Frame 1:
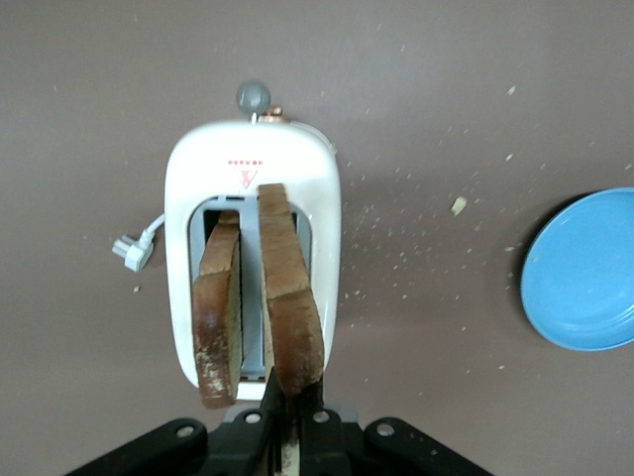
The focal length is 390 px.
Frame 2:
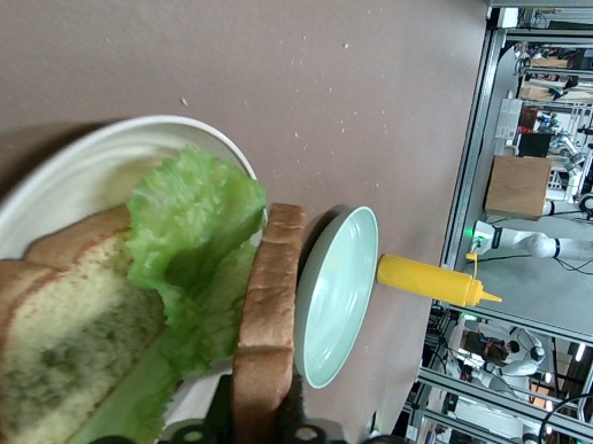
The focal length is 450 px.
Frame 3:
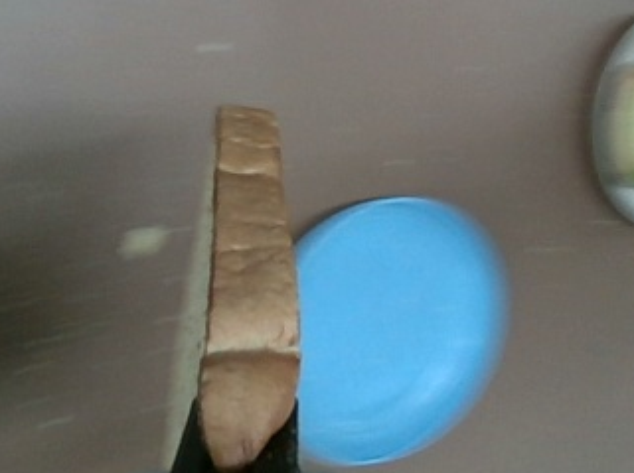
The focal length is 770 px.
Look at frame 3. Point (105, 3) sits 44.0 centimetres from the camera.
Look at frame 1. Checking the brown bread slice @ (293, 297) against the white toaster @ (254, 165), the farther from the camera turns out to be the white toaster.
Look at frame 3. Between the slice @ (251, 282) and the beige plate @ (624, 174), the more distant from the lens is the beige plate.
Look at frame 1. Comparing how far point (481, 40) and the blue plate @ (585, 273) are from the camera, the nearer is point (481, 40).
